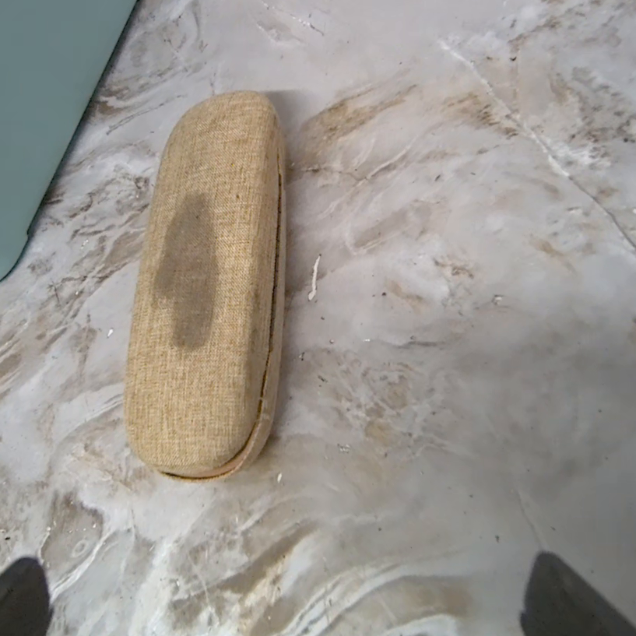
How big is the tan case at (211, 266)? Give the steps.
True size ~ 15.5 cm
Edge pixels: (192, 477), (227, 93)
Apparent size = sqrt((227 - 192)**2 + (477 - 93)**2) = 386 px
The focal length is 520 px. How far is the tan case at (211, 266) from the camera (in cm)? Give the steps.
Distance = focal length * true size / apparent size = 520 * 15.5 / 386 = 20.9 cm
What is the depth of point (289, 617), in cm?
18.3
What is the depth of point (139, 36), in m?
0.339
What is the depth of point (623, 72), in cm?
19.9
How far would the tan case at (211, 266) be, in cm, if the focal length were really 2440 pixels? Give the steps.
Distance = focal length * true size / apparent size = 2440 * 15.5 / 386 = 98.0 cm
